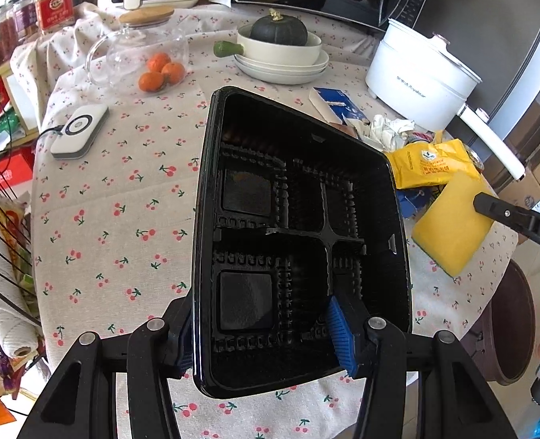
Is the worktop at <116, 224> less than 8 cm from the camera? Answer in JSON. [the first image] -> {"result": false}
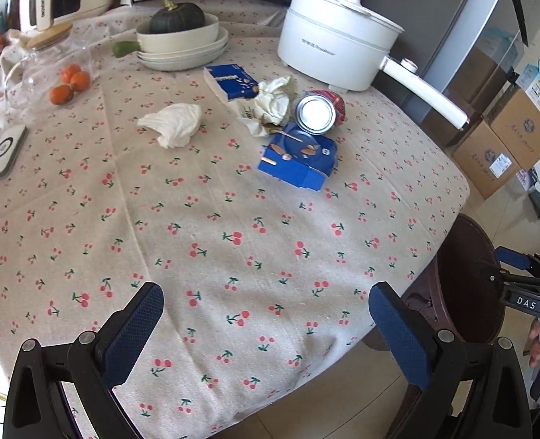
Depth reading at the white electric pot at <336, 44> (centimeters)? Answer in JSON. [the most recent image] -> {"result_cm": 33.2}
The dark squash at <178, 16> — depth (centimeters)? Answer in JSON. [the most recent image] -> {"result_cm": 27.7}
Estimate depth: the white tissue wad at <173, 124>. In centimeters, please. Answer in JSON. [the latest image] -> {"result_cm": 23.9}
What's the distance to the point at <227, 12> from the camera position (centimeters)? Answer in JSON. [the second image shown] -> {"result_cm": 39.5}
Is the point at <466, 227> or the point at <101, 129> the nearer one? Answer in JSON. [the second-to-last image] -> {"result": "point at <466, 227>"}
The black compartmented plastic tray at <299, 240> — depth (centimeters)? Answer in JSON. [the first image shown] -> {"result_cm": 10.3}
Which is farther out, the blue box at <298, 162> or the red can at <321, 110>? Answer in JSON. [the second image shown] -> {"result": "red can"}
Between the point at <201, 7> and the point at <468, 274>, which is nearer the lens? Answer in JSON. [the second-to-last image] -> {"result": "point at <468, 274>"}
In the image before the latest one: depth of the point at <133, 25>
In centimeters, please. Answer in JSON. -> {"result_cm": 21.4}
